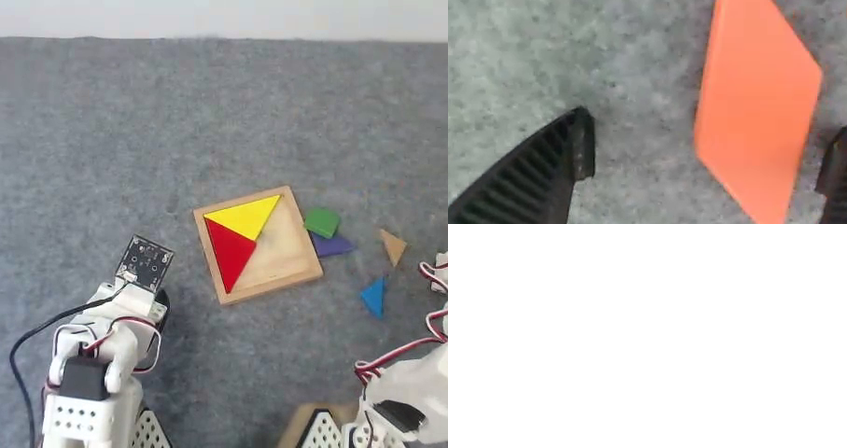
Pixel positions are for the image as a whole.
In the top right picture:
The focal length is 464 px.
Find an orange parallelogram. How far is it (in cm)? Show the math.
Location: (757, 93)
Opposite edges: (701, 86), (815, 106)
Size in pixels = sqrt((815 - 701)^2 + (106 - 86)^2) = 116 px
Actual size ≈ 2.9 cm
Distance = focal length * actual size / size in pixels = 464 * 2.9 / 116 = 11.6 cm
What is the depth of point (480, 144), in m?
0.13
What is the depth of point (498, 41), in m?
0.12
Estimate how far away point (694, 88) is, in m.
0.12
